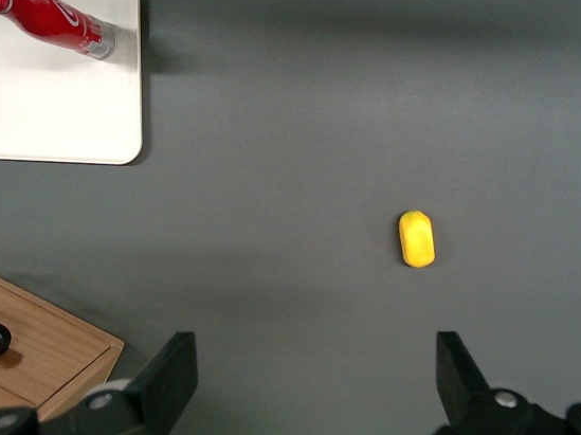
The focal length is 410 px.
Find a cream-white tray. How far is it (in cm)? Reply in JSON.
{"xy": [68, 106], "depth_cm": 57.6}
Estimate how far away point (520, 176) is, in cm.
59.2
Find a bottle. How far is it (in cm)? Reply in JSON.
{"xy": [41, 16], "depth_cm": 44.1}
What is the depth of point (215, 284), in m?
0.612
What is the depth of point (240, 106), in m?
0.577
